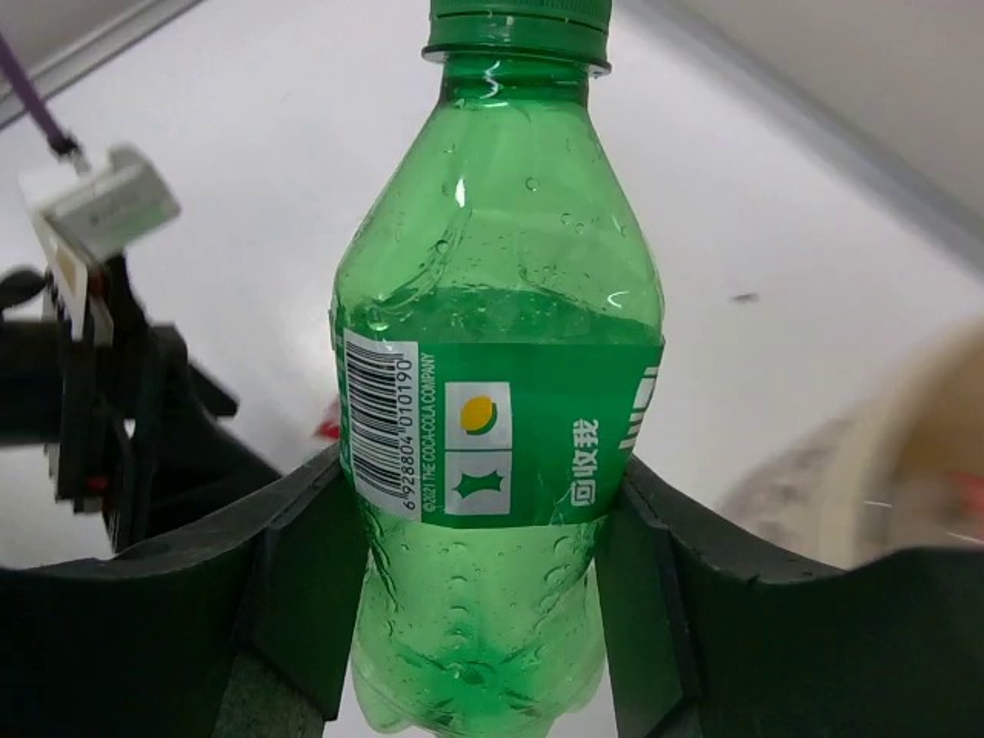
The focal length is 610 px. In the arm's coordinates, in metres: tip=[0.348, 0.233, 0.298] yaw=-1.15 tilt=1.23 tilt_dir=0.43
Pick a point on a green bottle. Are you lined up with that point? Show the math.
Green bottle: pixel (497, 306)
Where the gripper would land if lowered vertically: (482, 442)
Offset right in the picture ≈ 0.007 m
Offset up in the picture ≈ 0.003 m
Picture right, in the arm's axes = (cos(yaw), sin(yaw)) = (cos(-1.15), sin(-1.15)) = (0.408, -0.913)
Picture up, in the arm's axes = (-sin(yaw), cos(yaw)) = (0.913, 0.408)
Move = offset right × picture right + offset up × picture up = 0.007 × (0.408, -0.913) + 0.003 × (0.913, 0.408) = (0.006, -0.005) m
New position = tip + move = (0.348, 0.233) + (0.006, -0.005) = (0.354, 0.228) m
Distance to move = √(0.006² + (-0.005)²) = 0.008 m
Lined up (within 0.02 m)? 0.008 < 0.02, so yes
